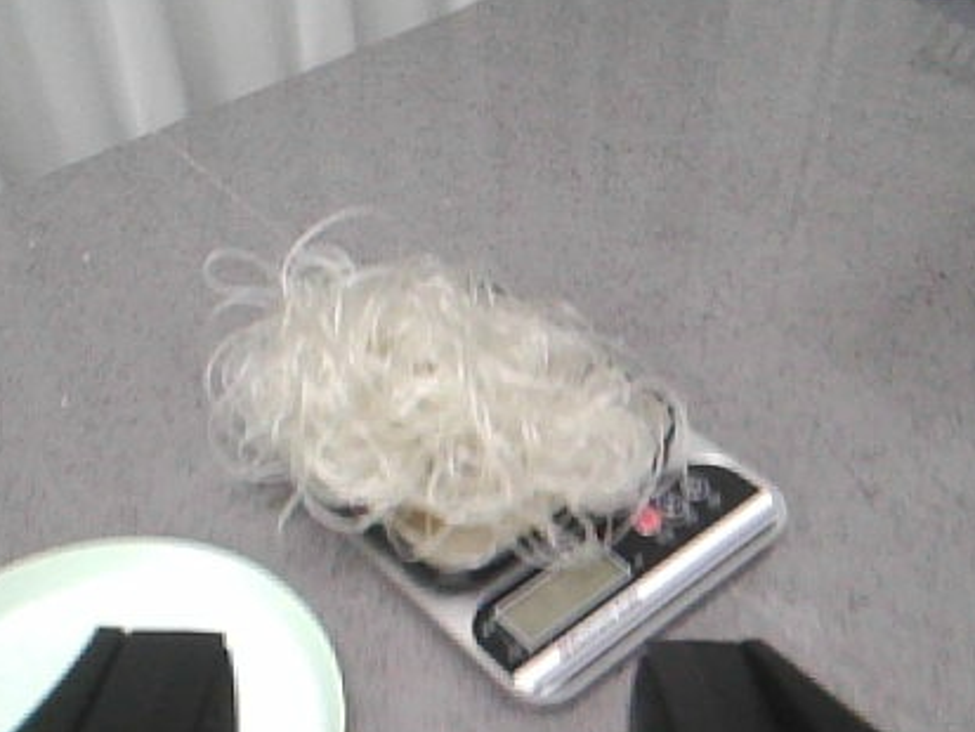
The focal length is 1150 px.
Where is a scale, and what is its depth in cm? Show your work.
Pixel: (551, 626)
Opposite edges: (440, 627), (784, 516)
Size in the image = √((784 − 440)² + (627 − 516)²) = 361 px
Actual size ≈ 14.7 cm
Depth = focal length × actual size ÷ size in the image = 1150 × 14.7 ÷ 361 = 46.8 cm
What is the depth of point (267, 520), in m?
0.51
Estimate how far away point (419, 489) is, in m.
0.42
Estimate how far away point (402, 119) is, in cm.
75.6
